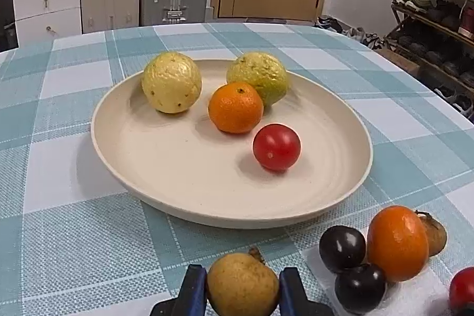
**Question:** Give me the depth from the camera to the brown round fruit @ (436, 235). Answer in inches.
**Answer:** 7.9 inches

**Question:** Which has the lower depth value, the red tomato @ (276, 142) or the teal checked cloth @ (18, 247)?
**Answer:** the teal checked cloth

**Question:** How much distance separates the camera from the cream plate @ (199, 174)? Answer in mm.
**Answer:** 242 millimetres

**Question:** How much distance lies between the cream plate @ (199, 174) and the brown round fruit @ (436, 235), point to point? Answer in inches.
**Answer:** 7.1 inches

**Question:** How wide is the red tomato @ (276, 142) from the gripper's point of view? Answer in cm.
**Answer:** 3.6 centimetres

